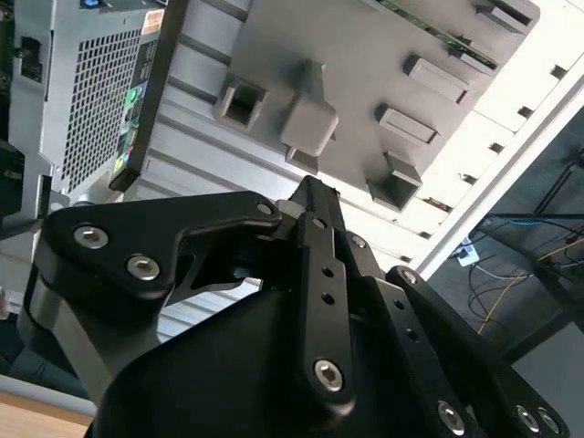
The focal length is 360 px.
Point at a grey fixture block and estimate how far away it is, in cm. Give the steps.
Pixel: (436, 79)
Edges: (408, 63), (464, 95)
Size in the image = √((464 − 408)² + (95 − 63)²) = 64 px
True size ≈ 5.8 cm
Distance = focal length × true size ÷ size in the image = 360 × 5.8 ÷ 64 = 32.6 cm
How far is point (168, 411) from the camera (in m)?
0.054
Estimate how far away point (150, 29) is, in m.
0.277
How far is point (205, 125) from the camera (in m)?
0.360
